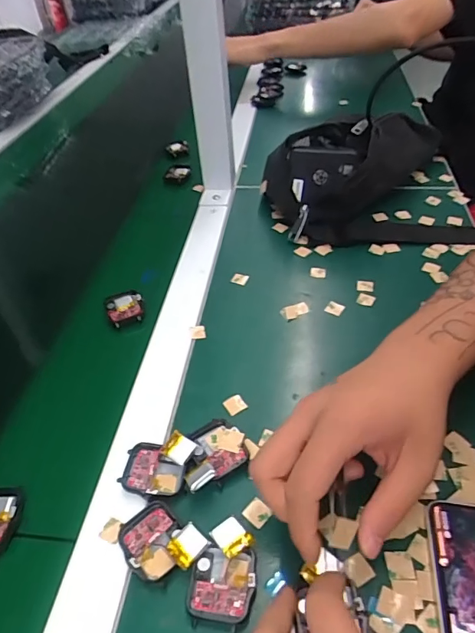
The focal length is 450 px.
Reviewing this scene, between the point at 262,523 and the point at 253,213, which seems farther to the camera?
the point at 253,213

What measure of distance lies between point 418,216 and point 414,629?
44.5cm

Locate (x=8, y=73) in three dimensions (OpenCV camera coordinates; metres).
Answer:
(-0.448, -0.473, 0.872)

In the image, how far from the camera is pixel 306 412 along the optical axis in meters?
0.267

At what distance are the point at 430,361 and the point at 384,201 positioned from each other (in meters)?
0.335

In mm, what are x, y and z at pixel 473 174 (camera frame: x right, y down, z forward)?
(603, -362, 1138)

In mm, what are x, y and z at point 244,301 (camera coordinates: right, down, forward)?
(7, -16, 464)

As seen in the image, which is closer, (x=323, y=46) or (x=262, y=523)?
(x=262, y=523)

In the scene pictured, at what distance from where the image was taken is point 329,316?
43.6cm

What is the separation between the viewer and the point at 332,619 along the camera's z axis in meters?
0.206

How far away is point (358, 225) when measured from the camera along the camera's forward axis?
0.533m

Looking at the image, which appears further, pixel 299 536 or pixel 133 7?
pixel 133 7

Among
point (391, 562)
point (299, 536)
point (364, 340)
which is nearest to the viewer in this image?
point (299, 536)

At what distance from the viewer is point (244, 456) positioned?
32.0 cm

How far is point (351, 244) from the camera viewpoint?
0.517 m

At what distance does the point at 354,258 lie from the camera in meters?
0.502

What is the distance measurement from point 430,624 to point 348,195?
410 millimetres

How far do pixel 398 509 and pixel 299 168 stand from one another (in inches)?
15.27

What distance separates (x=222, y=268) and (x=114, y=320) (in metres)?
0.131

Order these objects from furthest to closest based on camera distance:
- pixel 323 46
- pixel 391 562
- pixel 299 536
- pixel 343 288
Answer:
pixel 323 46 > pixel 343 288 > pixel 391 562 > pixel 299 536

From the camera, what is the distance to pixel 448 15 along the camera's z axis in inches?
34.14

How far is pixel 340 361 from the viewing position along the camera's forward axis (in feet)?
1.302

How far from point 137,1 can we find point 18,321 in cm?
145.9
